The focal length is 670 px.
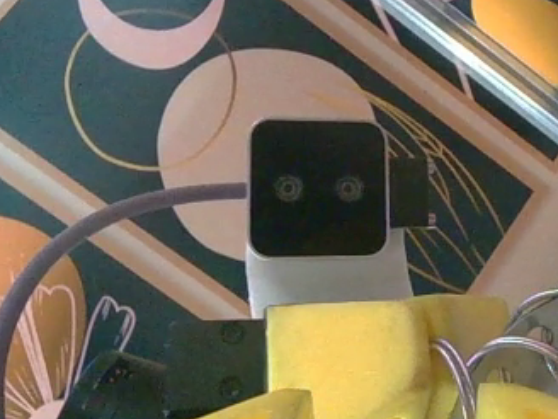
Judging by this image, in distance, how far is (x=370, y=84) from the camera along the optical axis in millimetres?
794

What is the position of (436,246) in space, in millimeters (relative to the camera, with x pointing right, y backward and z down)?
(189, -790, 44)

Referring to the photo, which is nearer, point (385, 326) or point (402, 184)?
point (385, 326)

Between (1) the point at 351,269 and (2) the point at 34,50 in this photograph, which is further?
(2) the point at 34,50

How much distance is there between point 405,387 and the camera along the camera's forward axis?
0.108 meters

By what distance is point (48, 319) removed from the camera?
773 mm

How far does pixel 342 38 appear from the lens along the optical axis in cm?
79.4

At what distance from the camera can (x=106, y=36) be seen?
30.89 inches

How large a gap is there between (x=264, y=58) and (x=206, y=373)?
25.51 inches

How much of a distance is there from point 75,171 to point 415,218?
635 mm

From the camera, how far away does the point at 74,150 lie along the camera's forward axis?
78.0cm

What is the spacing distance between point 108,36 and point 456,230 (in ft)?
1.514

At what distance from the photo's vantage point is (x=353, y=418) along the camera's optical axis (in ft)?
0.366

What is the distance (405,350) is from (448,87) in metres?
0.731

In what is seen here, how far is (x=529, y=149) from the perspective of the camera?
31.26 inches

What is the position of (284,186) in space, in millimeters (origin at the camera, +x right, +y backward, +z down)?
(2, -197, -7)

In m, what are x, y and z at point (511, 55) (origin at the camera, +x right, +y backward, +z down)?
(0.276, -0.763, -0.183)

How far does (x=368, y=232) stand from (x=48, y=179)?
64.3 centimetres

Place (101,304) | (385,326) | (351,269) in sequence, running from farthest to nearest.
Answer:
(101,304) > (351,269) > (385,326)

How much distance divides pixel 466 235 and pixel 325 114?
22.3 cm

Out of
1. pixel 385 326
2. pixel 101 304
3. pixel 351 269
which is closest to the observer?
pixel 385 326

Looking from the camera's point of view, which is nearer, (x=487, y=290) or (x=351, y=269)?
(x=351, y=269)

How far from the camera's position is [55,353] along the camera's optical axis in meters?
0.773
